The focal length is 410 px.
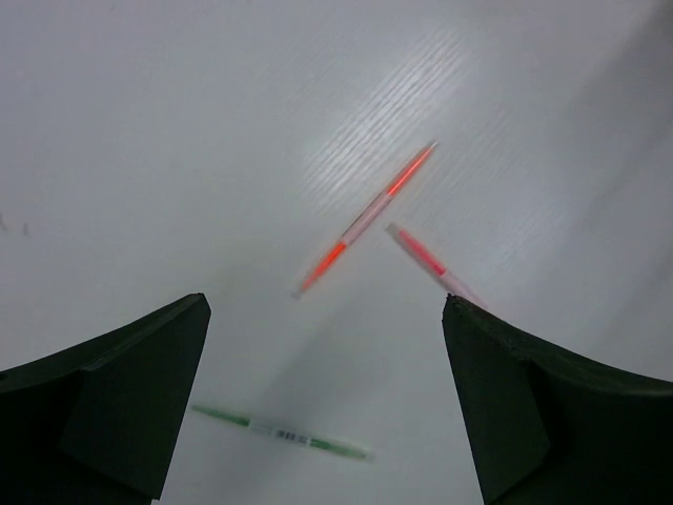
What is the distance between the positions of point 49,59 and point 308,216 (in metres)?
0.208

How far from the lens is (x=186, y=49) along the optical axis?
0.945ft

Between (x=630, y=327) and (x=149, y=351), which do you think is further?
(x=630, y=327)

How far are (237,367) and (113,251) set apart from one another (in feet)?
0.403

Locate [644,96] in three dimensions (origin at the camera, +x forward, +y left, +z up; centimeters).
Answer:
(31.5, -23.5, 12.1)

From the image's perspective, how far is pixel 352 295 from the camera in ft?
1.016

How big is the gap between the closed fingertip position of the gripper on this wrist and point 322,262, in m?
0.158

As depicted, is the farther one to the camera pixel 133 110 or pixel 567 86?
pixel 567 86

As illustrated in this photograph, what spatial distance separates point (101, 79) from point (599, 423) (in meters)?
0.338

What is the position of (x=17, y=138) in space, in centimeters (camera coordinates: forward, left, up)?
(28.4, 22.5, 7.9)

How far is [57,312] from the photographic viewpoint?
0.967ft

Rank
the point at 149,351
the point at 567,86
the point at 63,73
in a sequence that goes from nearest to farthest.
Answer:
the point at 149,351, the point at 63,73, the point at 567,86

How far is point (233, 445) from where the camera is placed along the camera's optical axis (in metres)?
0.311

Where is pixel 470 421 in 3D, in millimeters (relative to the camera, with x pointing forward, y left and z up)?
(119, -38, -49)

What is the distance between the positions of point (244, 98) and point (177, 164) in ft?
0.221

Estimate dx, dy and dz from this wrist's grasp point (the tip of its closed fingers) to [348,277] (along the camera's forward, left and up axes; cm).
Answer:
(15.9, -1.3, 0.0)

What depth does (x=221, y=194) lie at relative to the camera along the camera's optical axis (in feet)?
0.975

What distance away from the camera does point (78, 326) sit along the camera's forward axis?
29.7 centimetres

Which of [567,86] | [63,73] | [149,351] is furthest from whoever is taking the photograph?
[567,86]

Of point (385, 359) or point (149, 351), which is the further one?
point (385, 359)

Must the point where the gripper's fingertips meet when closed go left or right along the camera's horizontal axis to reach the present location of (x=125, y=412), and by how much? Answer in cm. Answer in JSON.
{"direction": "left", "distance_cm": 4.3}

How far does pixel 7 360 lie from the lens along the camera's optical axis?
0.294 m

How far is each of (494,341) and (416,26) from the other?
0.897ft

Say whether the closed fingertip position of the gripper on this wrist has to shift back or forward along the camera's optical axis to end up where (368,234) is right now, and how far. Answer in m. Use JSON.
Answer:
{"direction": "forward", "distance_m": 0.158}

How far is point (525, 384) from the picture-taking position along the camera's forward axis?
8.3cm

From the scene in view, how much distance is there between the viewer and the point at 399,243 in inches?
12.18

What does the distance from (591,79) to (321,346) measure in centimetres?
28.9
